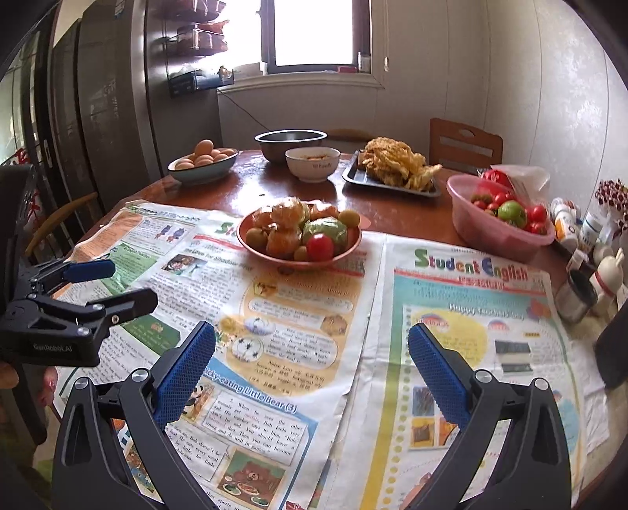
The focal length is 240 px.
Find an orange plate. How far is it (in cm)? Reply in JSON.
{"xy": [247, 222], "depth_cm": 31.5}
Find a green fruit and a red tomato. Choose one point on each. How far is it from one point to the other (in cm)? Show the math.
Green fruit: at (511, 211), depth ≈ 24.1 cm
Red tomato: at (319, 245), depth ≈ 24.5 cm
Offset in the image plane ≈ 27.1 cm
Depth offset = 24.5 − 24.1 = 0.4 cm
Distance = √(offset in the image plane² + depth offset²) = √(27.1² + 0.4²) = 27.1 cm
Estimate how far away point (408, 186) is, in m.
0.430
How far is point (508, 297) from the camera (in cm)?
22.4
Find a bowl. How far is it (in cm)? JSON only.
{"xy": [275, 142], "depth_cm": 51.5}
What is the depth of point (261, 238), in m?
0.279
